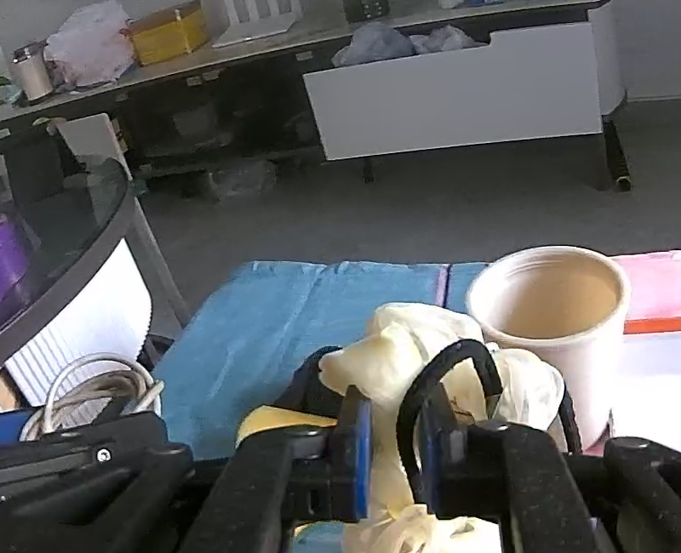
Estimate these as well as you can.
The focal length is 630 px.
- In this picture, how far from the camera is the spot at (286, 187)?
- 154.6 cm.
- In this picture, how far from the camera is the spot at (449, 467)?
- 9.7 cm.
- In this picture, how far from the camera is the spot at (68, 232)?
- 64.5 cm.
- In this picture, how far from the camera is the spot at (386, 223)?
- 129.9 cm.
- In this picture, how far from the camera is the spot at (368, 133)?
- 116.3 cm.
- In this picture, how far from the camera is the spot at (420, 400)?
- 12.0 cm.
